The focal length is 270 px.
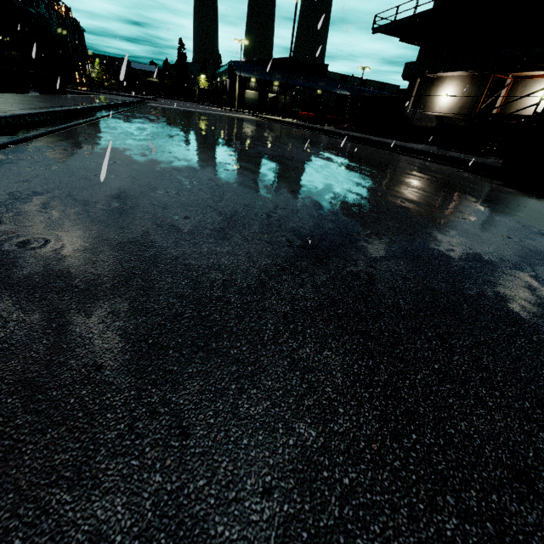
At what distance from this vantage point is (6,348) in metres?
1.00

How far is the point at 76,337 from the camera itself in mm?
1081

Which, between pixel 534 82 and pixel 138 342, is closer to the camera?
pixel 138 342

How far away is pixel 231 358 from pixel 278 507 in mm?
500

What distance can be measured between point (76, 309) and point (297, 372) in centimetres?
101

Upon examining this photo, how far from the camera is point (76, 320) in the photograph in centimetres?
116

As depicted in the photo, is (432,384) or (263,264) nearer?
(432,384)

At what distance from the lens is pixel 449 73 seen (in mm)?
19750

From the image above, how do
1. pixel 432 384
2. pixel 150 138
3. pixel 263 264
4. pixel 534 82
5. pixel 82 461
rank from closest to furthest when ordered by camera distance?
pixel 82 461 → pixel 432 384 → pixel 263 264 → pixel 150 138 → pixel 534 82

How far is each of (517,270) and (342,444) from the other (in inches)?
89.7

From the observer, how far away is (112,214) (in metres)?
2.18

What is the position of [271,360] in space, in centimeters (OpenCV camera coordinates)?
(0, 36, 110)

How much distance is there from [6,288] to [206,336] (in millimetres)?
996

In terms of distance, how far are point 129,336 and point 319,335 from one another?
2.69 feet

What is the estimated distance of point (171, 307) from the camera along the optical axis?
1307 millimetres

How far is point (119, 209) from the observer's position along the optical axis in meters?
2.29

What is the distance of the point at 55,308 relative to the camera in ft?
3.97

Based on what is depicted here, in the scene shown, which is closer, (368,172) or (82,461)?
(82,461)

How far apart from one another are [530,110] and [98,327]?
24144mm

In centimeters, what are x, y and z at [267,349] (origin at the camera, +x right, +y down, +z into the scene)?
(-2, 33, 115)

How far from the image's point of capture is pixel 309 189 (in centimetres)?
377

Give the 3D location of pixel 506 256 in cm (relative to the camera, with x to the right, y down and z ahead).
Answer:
(210, -14, 244)

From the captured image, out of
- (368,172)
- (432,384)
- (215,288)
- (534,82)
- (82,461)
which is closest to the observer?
(82,461)
